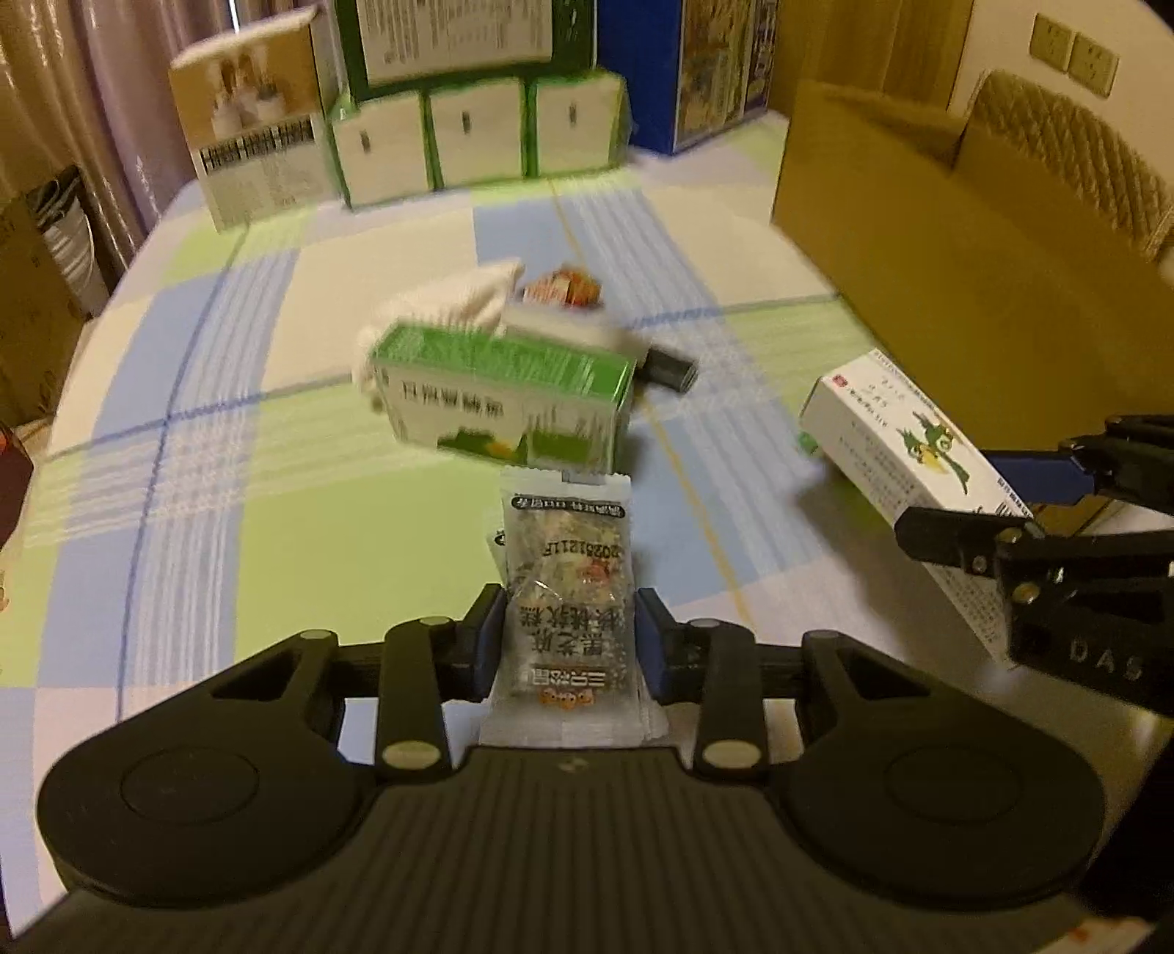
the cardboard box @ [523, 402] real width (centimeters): 5.7
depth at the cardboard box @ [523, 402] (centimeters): 22.2
